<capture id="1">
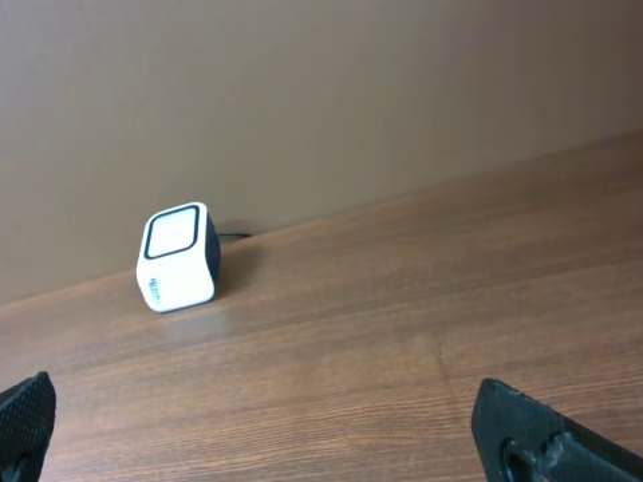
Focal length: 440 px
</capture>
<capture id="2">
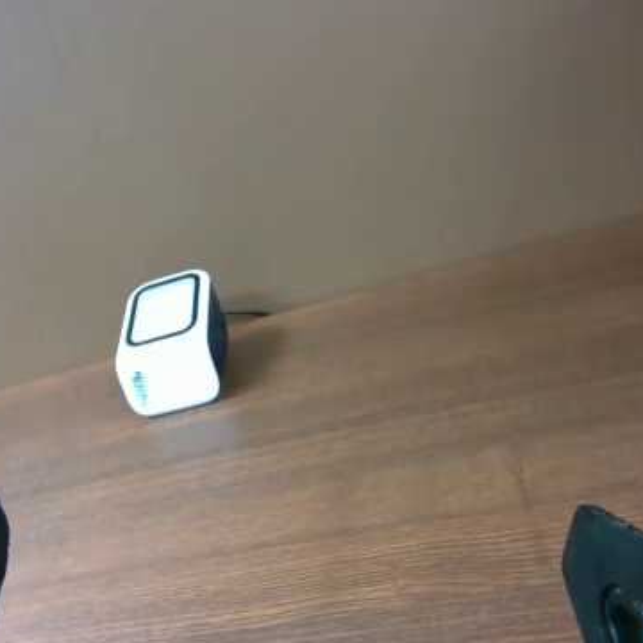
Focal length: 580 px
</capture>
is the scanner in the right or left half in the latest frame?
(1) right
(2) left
2
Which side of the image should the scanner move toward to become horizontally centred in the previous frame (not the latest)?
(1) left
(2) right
2
